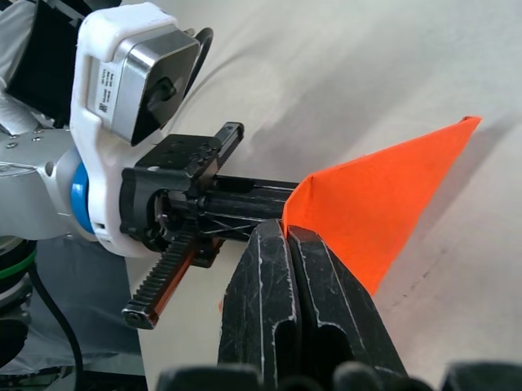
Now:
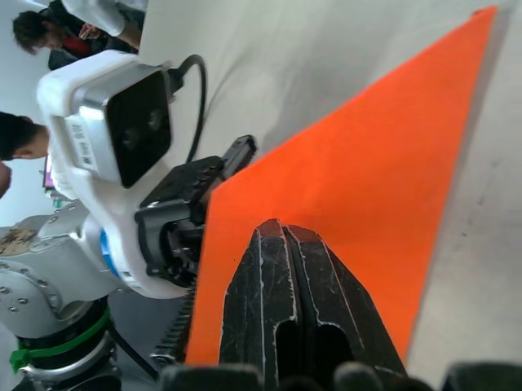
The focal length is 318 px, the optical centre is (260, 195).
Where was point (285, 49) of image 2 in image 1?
[298, 59]
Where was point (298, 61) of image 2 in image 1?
[308, 76]
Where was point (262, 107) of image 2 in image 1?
[259, 104]
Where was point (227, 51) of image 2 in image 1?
[236, 36]
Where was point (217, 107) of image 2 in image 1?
[210, 87]
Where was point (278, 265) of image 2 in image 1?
on the gripper
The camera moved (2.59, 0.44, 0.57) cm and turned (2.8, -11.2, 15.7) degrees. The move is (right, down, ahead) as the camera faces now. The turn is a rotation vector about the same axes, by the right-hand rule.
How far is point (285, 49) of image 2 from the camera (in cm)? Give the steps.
Same point in image 1: (298, 59)
Lens distortion: small
Corrected for the turn = (298, 59) rotated by (-2.8, 11.2, -15.7) degrees = (324, 59)
Shift in x = 324 - 285 = 39 px
Pixels from centre = 324 - 260 = 64 px
Depth = (focal length * move right - pixels from centre * move ahead) / shift = (318 * 2.59 - 64 * 0.57) / 39 = (823.62 - 36.48) / 39 = 787.14 / 39 = 20.2 cm
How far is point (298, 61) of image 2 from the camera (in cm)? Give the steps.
Same point in image 1: (308, 76)
Lens distortion: small
Corrected for the turn = (308, 76) rotated by (-2.8, 11.2, -15.7) degrees = (339, 72)
Shift in x = 339 - 298 = 41 px
Pixels from centre = 339 - 260 = 79 px
Depth = (focal length * move right - pixels from centre * move ahead) / shift = (318 * 2.59 - 79 * 0.57) / 41 = (823.62 - 45.03) / 41 = 778.59 / 41 = 19.0 cm
